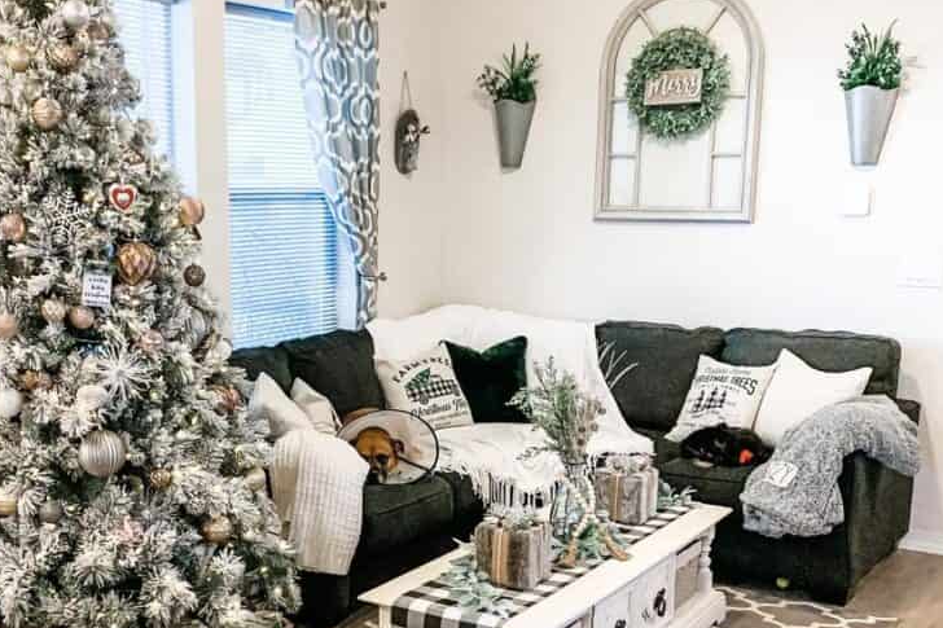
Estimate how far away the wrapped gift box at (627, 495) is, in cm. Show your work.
Edge pixels: (627, 454), (627, 526)
Actual span ≈ 22.8 cm
Span in pixels = 526 − 454 = 72 px
Focal length ≈ 1160 px
Depth = focal length × actual span / span in pixels = 1160 × 22.8 / 72 = 367.3 cm
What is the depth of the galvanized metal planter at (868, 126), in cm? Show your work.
Edge pixels: (871, 85), (871, 167)
Actual span ≈ 32.8 cm
Span in pixels = 167 − 85 = 82 px
Depth = focal length × actual span / span in pixels = 1160 × 32.8 / 82 = 464.0 cm
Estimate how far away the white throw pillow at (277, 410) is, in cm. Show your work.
Edge pixels: (259, 374), (310, 429)
Actual span ≈ 25.7 cm
Span in pixels = √((310 − 259)² + (429 − 374)²) = 75 px
Depth = focal length × actual span / span in pixels = 1160 × 25.7 / 75 = 397.5 cm
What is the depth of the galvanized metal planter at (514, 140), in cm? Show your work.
Edge pixels: (515, 100), (510, 172)
Actual span ≈ 34.4 cm
Span in pixels = √((515 − 510)² + (172 − 100)²) = 72 px
Depth = focal length × actual span / span in pixels = 1160 × 34.4 / 72 = 554.2 cm
